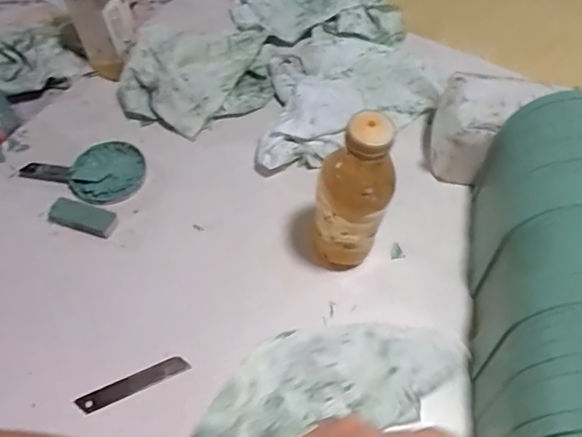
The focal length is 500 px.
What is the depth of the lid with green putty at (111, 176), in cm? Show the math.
Endpoints: (69, 172), (146, 172)
Actual size ≈ 9.1 cm
Apparent size = 146 − 69 = 77 px
Depth = focal length × actual size ÷ apparent size = 500 × 9.1 ÷ 77 = 59.1 cm
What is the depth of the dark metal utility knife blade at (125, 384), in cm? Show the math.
Endpoints: (78, 407), (186, 361)
Actual size ≈ 11.1 cm
Apparent size = √((186 − 78)² + (407 − 361)²) = 117 px
Depth = focal length × actual size ÷ apparent size = 500 × 11.1 ÷ 117 = 47.4 cm
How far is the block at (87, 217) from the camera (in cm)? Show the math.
Endpoints: (50, 207), (115, 227)
Actual size ≈ 7.6 cm
Apparent size = √((115 − 50)² + (227 − 207)²) = 68 px
Depth = focal length × actual size ÷ apparent size = 500 × 7.6 ÷ 68 = 55.9 cm
